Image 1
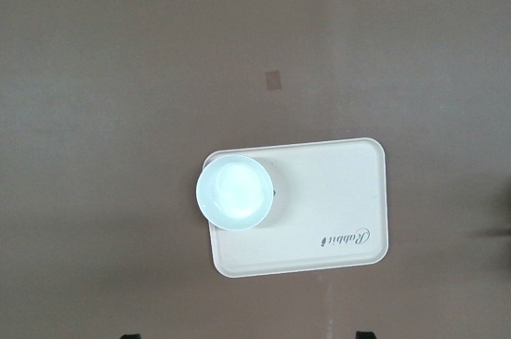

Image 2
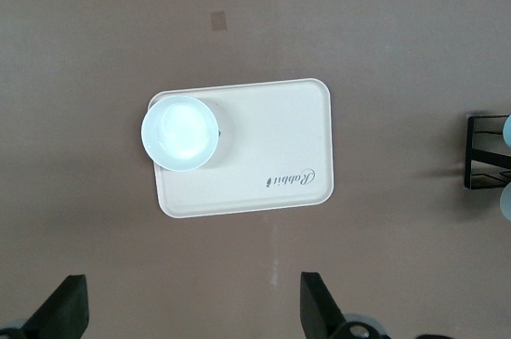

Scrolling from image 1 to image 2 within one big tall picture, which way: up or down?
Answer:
down
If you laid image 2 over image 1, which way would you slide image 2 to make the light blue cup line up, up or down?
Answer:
down
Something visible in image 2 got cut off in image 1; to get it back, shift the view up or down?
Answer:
down
